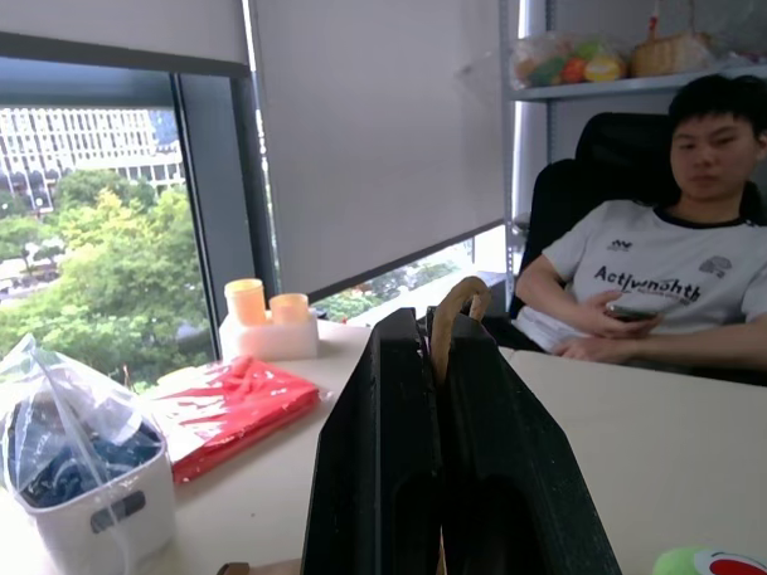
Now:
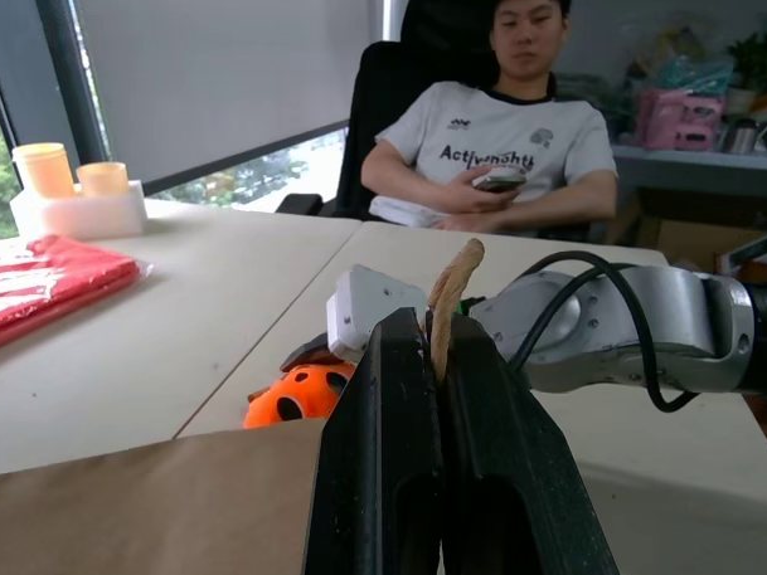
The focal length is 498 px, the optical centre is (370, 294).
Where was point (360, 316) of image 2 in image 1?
hidden
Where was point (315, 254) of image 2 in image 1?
hidden
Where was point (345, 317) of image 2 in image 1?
hidden
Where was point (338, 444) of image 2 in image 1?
on the gripper
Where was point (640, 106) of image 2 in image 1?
out of view
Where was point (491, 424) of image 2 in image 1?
on the gripper
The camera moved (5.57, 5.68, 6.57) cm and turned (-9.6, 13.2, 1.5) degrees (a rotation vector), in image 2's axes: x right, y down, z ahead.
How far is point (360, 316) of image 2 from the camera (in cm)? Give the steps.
In image 1: hidden, so can't triangulate
Depth by eye: about 25.8 cm
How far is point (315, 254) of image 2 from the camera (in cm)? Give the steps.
In image 1: hidden, so can't triangulate
Depth by eye: about 64.0 cm
